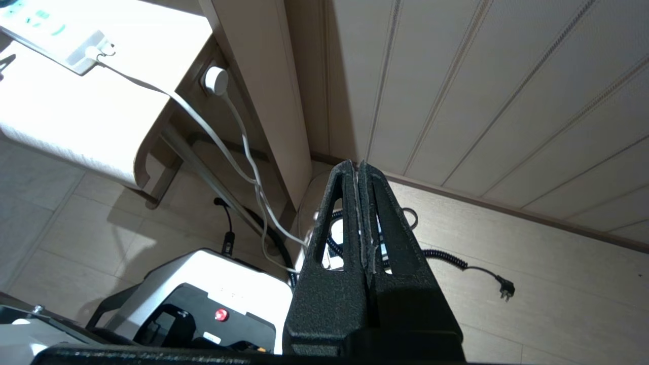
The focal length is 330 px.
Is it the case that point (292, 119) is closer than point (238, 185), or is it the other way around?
point (292, 119)

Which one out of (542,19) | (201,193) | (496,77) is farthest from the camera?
(201,193)

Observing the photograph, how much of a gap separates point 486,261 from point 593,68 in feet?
2.36

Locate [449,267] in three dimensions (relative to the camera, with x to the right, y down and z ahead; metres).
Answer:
(0.415, 0.280, 1.102)

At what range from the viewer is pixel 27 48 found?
1.361 feet

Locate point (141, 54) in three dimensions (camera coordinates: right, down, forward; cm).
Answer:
(-22.4, -15.8, 40.1)

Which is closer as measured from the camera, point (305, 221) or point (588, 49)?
point (588, 49)

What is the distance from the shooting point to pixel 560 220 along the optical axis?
41.38 inches

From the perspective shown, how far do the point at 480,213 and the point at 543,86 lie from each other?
629 millimetres

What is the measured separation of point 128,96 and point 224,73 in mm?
125

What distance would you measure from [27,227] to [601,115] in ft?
6.04

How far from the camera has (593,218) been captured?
962 mm

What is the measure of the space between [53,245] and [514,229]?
1685 millimetres

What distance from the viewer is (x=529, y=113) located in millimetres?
673

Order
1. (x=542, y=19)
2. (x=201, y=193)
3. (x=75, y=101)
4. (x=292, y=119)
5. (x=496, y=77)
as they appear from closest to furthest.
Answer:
1. (x=75, y=101)
2. (x=542, y=19)
3. (x=496, y=77)
4. (x=292, y=119)
5. (x=201, y=193)

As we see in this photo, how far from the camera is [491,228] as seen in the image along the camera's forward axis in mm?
1120

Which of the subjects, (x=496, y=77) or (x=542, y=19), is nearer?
(x=542, y=19)

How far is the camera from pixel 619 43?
48.2 cm

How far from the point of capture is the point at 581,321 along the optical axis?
100.2 cm

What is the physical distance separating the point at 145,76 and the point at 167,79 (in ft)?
0.09

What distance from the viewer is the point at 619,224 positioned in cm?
94.6

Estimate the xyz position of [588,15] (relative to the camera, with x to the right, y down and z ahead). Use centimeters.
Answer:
(37.1, -23.7, 46.2)

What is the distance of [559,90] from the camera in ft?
1.95
